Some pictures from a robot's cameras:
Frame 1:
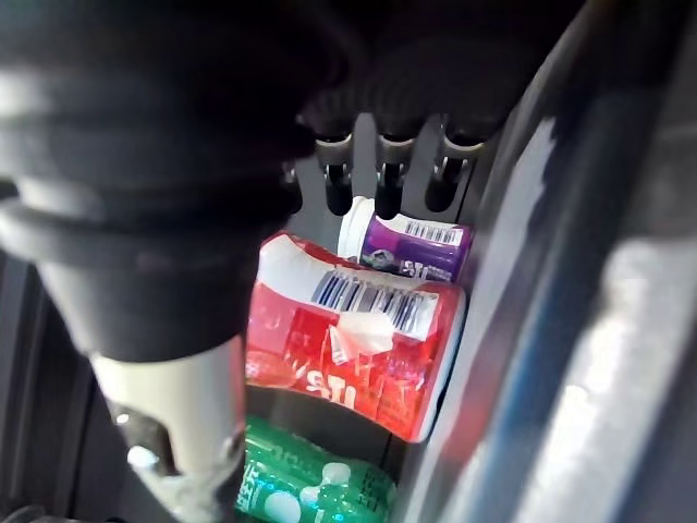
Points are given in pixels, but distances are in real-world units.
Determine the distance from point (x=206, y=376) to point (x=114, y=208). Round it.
About 4 cm.
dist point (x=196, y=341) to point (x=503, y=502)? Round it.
About 7 cm.
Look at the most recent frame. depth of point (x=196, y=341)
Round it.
About 6 cm.
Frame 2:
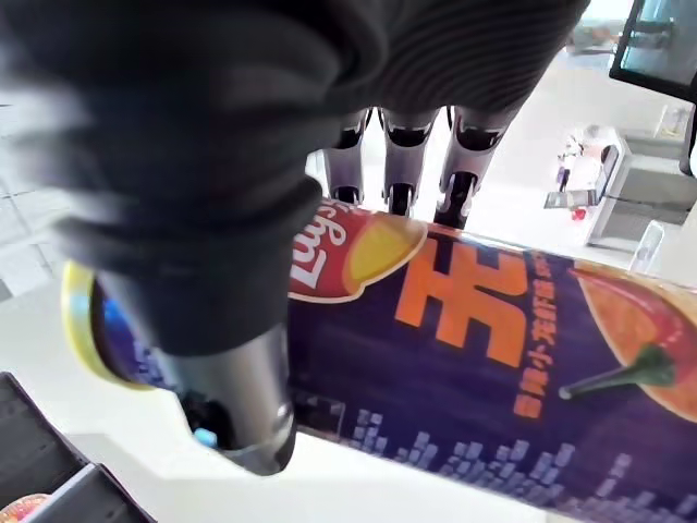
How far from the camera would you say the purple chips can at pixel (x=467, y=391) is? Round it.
About 9 cm.
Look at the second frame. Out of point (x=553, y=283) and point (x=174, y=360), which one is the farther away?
Point (x=553, y=283).
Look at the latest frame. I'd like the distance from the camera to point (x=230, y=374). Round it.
About 7 cm.
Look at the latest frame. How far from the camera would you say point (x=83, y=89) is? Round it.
About 4 cm.
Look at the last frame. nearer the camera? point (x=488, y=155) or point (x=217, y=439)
Point (x=217, y=439).
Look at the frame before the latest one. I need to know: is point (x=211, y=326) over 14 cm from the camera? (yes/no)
No.
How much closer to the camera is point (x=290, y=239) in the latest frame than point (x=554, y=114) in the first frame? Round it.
2 cm.
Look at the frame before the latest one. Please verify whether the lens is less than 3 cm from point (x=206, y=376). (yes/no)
No.
